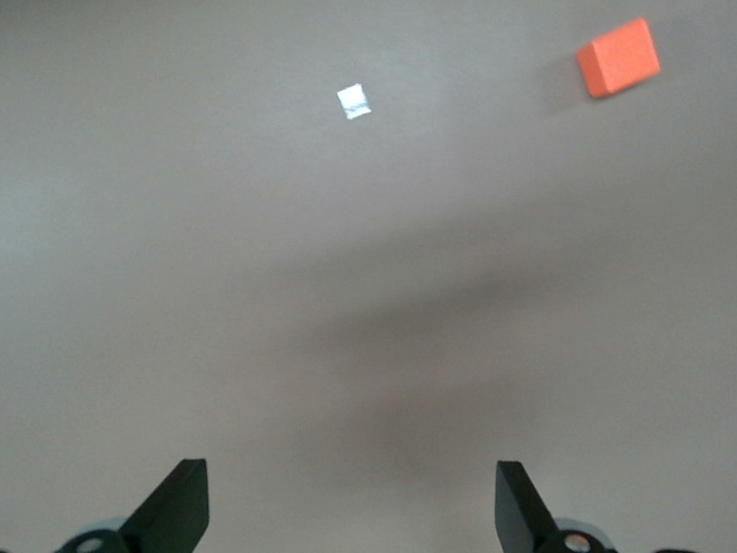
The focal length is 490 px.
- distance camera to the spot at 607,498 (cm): 61.4
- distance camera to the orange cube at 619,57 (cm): 44.7
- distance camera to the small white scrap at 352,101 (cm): 51.8
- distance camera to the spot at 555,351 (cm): 57.0
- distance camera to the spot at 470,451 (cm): 61.2
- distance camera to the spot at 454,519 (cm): 63.9
